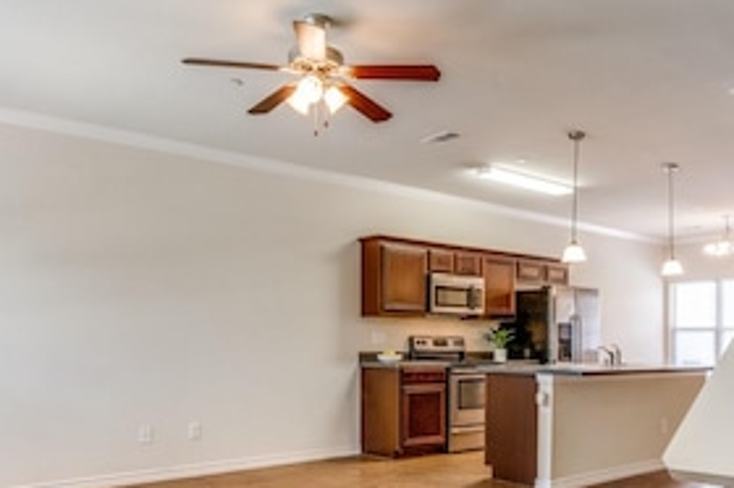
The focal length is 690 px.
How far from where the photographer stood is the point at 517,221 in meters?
8.25

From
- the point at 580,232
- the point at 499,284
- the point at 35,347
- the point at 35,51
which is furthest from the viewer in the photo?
the point at 580,232

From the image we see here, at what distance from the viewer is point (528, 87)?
434cm

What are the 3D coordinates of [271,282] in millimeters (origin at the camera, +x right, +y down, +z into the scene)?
(-809, 377, 6274)

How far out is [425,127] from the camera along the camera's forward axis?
5.21 meters

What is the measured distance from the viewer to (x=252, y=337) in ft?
19.9

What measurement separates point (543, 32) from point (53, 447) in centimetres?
426

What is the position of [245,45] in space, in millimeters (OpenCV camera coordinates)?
(-606, -998, 3918)

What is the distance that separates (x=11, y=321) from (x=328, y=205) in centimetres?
283

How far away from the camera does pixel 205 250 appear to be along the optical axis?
5956 millimetres

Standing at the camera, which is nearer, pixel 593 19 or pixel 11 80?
pixel 593 19

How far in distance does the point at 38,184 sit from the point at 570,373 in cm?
400

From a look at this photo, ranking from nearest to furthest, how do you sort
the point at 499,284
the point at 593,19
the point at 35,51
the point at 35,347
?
1. the point at 593,19
2. the point at 35,51
3. the point at 35,347
4. the point at 499,284

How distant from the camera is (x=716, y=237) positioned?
9.38 metres

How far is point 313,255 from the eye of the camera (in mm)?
6555

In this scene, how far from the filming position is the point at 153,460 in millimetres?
5432

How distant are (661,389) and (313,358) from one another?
3119mm

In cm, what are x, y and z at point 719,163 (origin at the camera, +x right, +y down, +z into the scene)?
(306, -67, 585)

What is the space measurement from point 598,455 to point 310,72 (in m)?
3.48

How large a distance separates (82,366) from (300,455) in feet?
6.49

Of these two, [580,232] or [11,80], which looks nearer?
[11,80]

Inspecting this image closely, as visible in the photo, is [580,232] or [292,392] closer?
[292,392]

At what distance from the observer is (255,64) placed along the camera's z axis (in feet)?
12.4
